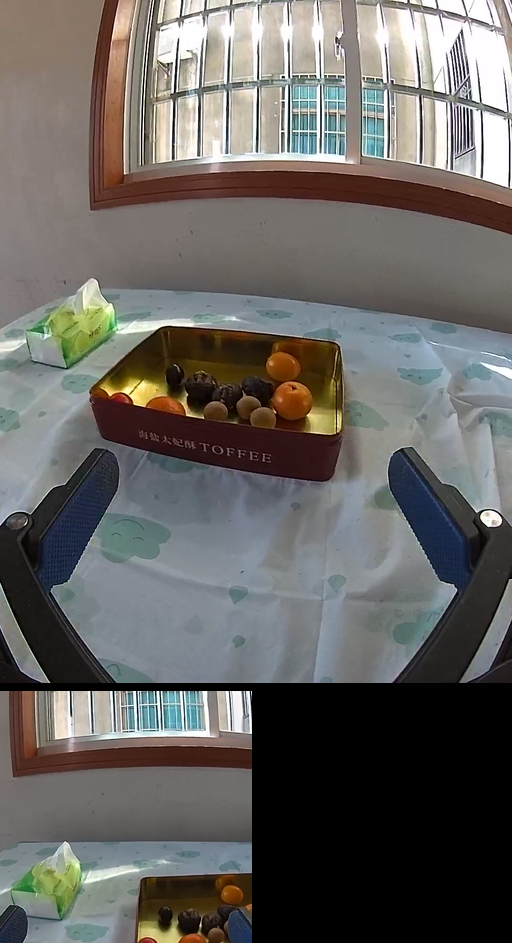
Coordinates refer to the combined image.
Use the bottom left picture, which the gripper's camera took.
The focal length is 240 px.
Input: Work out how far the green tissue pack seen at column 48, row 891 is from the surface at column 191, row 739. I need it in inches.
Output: 26.9 in.
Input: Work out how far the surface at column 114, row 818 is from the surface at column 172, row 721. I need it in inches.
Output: 18.8 in.
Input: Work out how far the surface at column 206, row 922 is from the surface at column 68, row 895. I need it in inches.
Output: 9.3 in.
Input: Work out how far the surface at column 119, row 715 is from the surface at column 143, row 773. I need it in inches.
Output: 14.0 in.
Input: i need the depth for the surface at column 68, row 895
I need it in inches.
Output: 15.5 in.
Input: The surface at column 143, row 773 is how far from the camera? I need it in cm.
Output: 78.6 cm.
